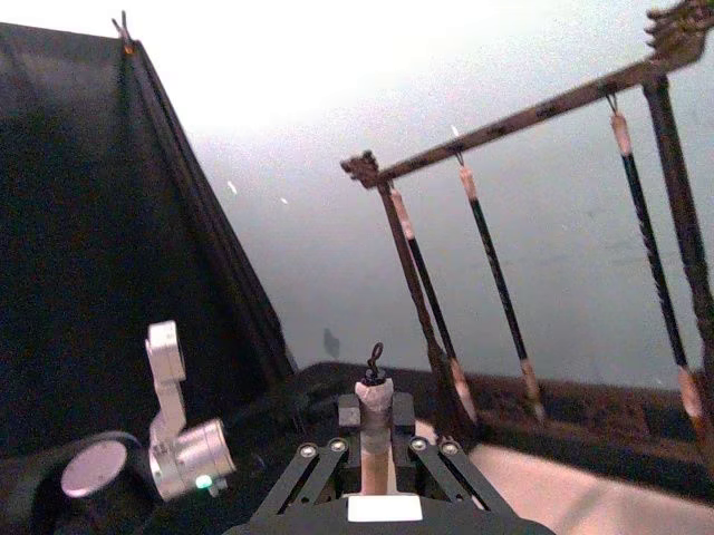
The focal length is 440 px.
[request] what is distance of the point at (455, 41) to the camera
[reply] 20.1 inches
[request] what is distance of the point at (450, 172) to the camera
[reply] 23.1 inches
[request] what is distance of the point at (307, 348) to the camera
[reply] 41.9 inches
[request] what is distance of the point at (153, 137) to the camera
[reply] 40.8 inches
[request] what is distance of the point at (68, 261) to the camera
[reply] 35.3 inches
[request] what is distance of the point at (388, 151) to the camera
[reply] 25.5 inches
